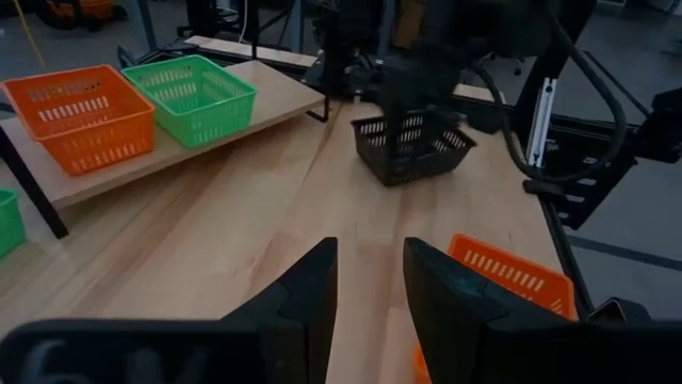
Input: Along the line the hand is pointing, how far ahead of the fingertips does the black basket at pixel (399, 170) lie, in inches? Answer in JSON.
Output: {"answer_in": 13.9}
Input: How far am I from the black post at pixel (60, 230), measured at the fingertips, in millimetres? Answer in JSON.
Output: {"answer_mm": 393}
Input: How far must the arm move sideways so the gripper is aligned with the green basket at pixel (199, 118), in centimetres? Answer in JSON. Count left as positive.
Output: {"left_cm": 18.3}
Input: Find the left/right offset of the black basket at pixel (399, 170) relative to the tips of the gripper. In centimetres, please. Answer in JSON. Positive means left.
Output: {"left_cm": -6.4}
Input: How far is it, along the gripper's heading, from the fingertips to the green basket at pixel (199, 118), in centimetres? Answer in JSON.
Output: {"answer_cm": 32.1}
